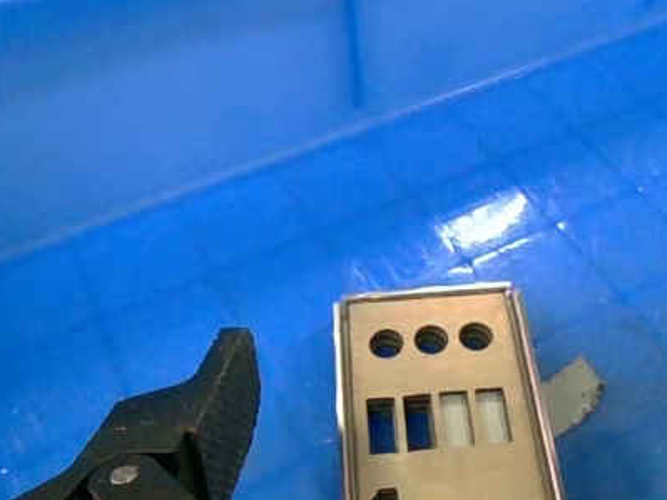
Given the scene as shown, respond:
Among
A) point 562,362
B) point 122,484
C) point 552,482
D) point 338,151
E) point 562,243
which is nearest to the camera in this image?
point 122,484

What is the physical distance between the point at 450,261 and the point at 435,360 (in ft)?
0.129

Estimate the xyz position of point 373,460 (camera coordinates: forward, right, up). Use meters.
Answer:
(0.169, 0.010, -0.050)

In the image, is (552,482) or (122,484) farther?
(552,482)

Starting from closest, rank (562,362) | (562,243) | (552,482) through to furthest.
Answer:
(552,482)
(562,362)
(562,243)

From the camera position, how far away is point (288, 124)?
240 millimetres

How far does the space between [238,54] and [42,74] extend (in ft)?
0.167

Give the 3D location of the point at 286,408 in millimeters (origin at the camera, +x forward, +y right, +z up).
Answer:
(189, -12, -41)

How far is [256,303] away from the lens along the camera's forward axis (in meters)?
0.212

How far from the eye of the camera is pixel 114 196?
0.759 feet

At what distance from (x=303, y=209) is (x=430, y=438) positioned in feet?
0.291

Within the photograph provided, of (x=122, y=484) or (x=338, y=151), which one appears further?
(x=338, y=151)

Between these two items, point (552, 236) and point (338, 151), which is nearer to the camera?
point (552, 236)

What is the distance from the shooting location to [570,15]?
0.853 ft

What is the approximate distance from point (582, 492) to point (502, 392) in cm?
3.1

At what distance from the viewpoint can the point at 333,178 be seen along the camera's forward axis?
241mm

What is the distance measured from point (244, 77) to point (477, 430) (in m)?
0.123

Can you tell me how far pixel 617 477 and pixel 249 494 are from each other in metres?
0.089

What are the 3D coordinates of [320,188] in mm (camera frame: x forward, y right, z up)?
(239, -4, 20)

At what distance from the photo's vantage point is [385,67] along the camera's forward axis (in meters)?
0.242

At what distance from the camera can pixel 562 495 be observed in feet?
0.512

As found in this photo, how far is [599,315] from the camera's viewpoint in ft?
0.645

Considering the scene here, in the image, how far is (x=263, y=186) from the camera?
24.2 centimetres
